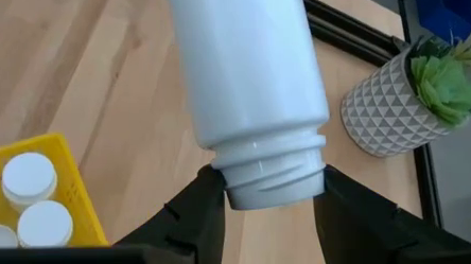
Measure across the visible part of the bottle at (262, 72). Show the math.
Physical size ≈ 3.8 cm
Opposite edges: (186, 90), (316, 61)
Apparent size = √((316 − 186)² + (90 − 61)²) = 133 px
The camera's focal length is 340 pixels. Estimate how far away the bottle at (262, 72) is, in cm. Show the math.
Depth = focal length × physical size / apparent size = 340 × 3.8 / 133 = 9.7 cm
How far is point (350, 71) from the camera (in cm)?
60.0
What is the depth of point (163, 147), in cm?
39.6
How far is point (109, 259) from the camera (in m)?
0.034
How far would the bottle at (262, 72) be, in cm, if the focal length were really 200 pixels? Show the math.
Depth = focal length × physical size / apparent size = 200 × 3.8 / 133 = 5.7 cm
